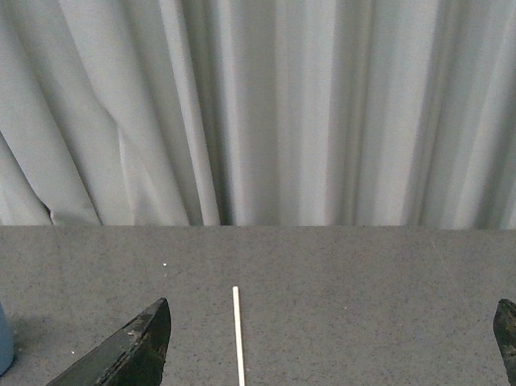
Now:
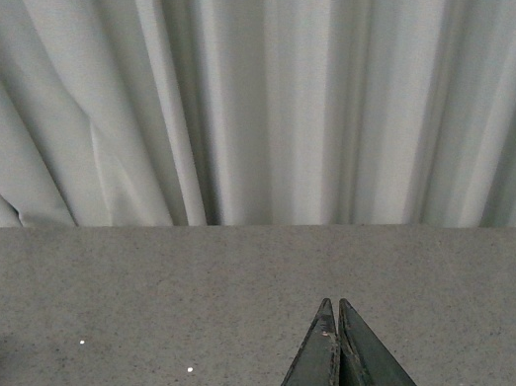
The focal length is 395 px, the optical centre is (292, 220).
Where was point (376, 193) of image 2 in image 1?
[376, 196]
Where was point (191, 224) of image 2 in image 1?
[206, 224]
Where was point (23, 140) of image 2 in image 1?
[58, 146]
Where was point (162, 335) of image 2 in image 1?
[182, 318]
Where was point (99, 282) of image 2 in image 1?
[124, 273]
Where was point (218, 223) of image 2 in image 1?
[231, 223]
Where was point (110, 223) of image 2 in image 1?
[132, 223]
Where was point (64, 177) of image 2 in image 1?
[92, 179]
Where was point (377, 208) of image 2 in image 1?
[377, 211]
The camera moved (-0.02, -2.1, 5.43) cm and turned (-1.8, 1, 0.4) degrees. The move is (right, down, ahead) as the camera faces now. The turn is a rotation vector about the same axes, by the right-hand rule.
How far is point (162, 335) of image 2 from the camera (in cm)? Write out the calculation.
Same point in image 1: (182, 318)
Lens distortion: small
Without the rotation = (182, 318) rotated by (1.8, -1, -0.4) degrees = (176, 306)
Parallax in y = 306 − 335 = -29 px
Pixels from centre = 306 − 220 = 86 px
Depth = (focal length × move down − pixels from centre × move ahead) / parallax = (395 × (-2.1) − 86 × 5.43) / (-29) = (-829.5 − 466.98) / (-29) = -1296.48 / (-29) = 44.7 cm
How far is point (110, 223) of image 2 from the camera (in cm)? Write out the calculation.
Same point in image 1: (132, 223)
Lens distortion: small
Without the rotation = (132, 223) rotated by (1.8, -1, -0.4) degrees = (124, 212)
Parallax in x = 124 − 110 = 14 px
Pixels from centre = 124 − 292 = -168 px
Depth = (focal length × move right − pixels from centre × move ahead) / parallax = (395 × (-0.02) − (-168) × 5.43) / 14 = (-7.9 − (-912.24)) / 14 = 904.34 / 14 = 64.6 cm
